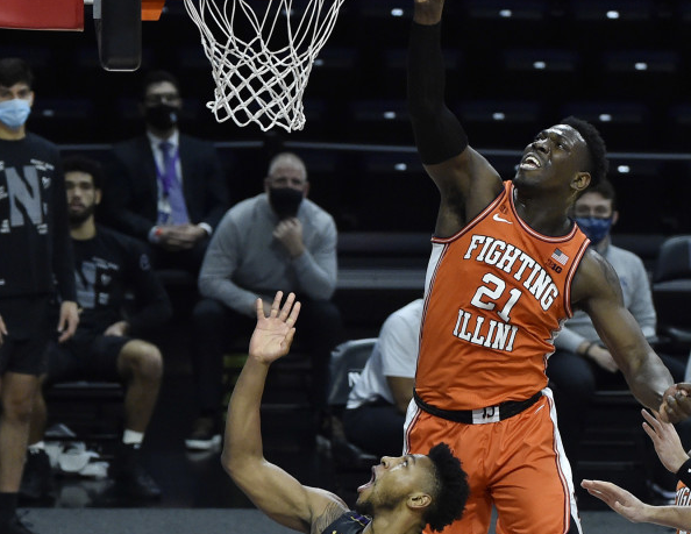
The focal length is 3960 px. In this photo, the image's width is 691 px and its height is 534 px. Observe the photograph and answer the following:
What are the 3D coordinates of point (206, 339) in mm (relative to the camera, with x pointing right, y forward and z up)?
(-767, 21844, -398)

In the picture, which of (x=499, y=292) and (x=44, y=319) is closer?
(x=499, y=292)

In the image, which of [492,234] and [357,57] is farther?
[357,57]

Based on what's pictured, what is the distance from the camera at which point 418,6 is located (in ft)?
39.3

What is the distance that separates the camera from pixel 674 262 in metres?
22.8

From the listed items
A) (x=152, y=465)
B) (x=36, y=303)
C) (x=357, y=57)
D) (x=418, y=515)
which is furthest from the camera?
(x=357, y=57)

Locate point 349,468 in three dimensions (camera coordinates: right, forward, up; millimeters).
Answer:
(21, 20015, -1018)

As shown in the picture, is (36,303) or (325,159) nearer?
(36,303)

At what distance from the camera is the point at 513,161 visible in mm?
24028

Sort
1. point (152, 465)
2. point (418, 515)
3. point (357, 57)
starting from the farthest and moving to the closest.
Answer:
point (357, 57) → point (152, 465) → point (418, 515)

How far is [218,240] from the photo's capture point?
2175cm

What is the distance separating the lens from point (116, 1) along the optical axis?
1191 cm

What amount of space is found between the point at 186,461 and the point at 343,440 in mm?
2550

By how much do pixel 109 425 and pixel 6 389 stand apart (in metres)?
4.11

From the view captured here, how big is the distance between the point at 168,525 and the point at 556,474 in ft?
27.4

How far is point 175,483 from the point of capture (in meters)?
22.0

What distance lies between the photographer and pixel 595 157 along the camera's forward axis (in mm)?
12474

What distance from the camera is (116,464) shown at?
21.7 meters

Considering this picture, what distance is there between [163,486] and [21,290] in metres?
3.29

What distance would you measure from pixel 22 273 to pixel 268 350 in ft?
25.1

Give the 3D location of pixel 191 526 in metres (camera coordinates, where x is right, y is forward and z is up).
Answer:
(-0.81, 20.72, -1.36)

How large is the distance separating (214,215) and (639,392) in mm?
10387

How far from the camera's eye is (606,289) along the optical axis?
12.6 metres
